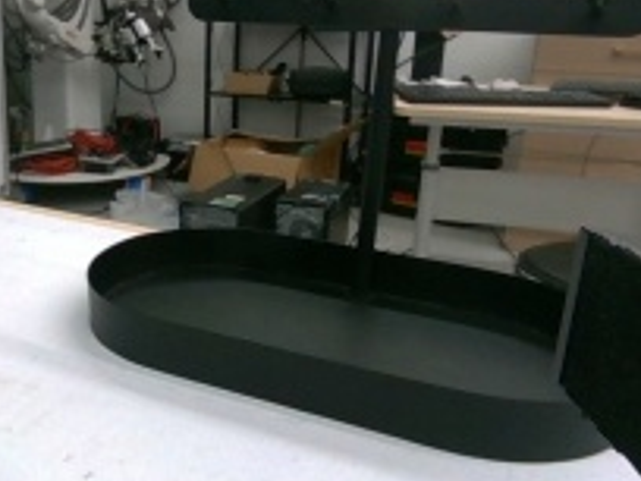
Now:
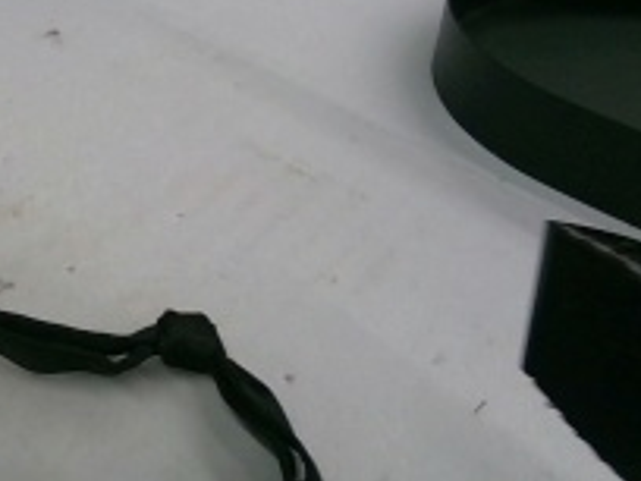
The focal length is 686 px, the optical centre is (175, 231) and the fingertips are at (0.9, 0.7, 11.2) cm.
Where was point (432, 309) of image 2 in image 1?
[68, 435]
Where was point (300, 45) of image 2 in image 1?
[6, 312]
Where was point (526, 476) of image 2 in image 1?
out of view
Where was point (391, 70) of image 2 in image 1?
[67, 321]
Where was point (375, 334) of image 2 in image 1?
[31, 452]
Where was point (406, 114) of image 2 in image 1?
[70, 342]
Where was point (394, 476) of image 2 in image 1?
out of view
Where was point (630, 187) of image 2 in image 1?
[187, 358]
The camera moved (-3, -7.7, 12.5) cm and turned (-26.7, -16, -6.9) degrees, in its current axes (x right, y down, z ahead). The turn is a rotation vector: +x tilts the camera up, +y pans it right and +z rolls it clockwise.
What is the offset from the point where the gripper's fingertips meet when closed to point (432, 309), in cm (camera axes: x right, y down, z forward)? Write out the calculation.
Same point in image 1: (68, 435)
Lens distortion: small
With the camera's turn undone = (68, 435) rotated by (26.7, 16, 6.9) degrees = (260, 105)
Parallax in y = 105 - 309 = -204 px
Pixels from centre = 105 - 231 = -126 px
Depth = (focal length × move down - pixels from centre × move ahead) / parallax = (686 × (-7.7) - (-126) × 12.5) / (-204) = (-5282.2 - (-1575)) / (-204) = -3707.2 / (-204) = 18.2 cm
Right of the camera = (x - centre x) × depth / focal length = (432 - 175) × 18.2 / 686 = 6.8 cm
Down from the camera = (y - centre y) × depth / focal length = (309 - 231) × 18.2 / 686 = 2.1 cm
Offset = (right, down, depth) - fingertips = (6.8, 2.1, 18.2) - (0.9, 0.7, 11.2) = (5.9, 1.4, 7.0) cm
Between the fingers? no
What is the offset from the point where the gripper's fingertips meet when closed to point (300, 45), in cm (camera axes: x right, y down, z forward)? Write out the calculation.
Same point in image 1: (6, 312)
Lens distortion: small
With the camera's turn undone = (6, 312) rotated by (26.7, 16, 6.9) degrees = (211, -27)
Parallax in x = 211 - 300 = -89 px
Pixels from centre = 211 - 175 = 36 px
Depth = (focal length × move right - pixels from centre × move ahead) / parallax = (686 × (-3) - 36 × 12.5) / (-89) = (-2058 - 450) / (-89) = -2508 / (-89) = 28.2 cm
Right of the camera = (x - centre x) × depth / focal length = (300 - 175) × 28.2 / 686 = 5.1 cm
Down from the camera = (y - centre y) × depth / focal length = (45 - 231) × 28.2 / 686 = -7.6 cm
Offset = (right, down, depth) - fingertips = (5.1, -7.6, 28.2) - (0.9, 0.7, 11.2) = (4.2, -8.3, 17.0) cm
Between the fingers? no
